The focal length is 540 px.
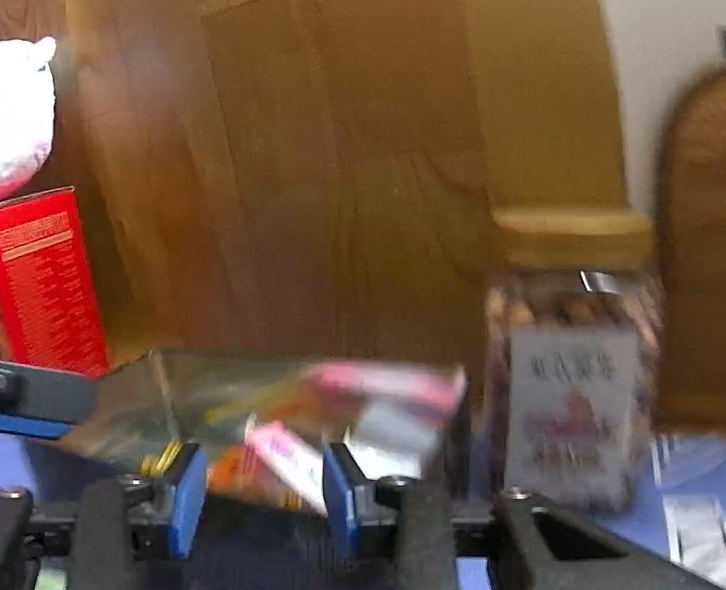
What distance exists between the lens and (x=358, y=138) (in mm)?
342

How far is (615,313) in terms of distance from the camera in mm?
233

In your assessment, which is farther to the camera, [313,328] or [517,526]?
[313,328]

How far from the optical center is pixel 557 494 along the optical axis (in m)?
0.259

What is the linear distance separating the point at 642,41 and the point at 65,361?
0.473 m

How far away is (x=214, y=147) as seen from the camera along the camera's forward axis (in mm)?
377

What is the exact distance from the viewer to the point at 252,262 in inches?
15.86

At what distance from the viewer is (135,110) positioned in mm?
388

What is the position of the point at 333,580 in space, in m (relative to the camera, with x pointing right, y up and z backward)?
(-0.007, -0.097, -0.169)

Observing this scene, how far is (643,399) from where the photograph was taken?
0.778 ft

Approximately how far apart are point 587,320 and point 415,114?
163 mm

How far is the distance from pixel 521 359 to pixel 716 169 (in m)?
0.164

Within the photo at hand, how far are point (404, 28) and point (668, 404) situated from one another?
11.12 inches

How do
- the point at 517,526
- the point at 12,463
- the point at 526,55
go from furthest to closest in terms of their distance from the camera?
the point at 12,463 → the point at 526,55 → the point at 517,526

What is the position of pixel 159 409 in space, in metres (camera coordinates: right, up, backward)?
(-0.098, -0.056, -0.250)

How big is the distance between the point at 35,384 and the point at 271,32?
0.899 feet

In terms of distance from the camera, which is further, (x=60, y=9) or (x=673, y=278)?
(x=60, y=9)

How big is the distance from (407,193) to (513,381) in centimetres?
14.4

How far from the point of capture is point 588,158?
0.301 metres

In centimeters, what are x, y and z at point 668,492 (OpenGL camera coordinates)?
(17.0, -10.0, -25.0)

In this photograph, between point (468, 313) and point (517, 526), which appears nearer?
point (517, 526)

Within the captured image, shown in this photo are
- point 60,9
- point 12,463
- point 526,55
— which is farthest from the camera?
point 60,9

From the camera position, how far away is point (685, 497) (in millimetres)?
241
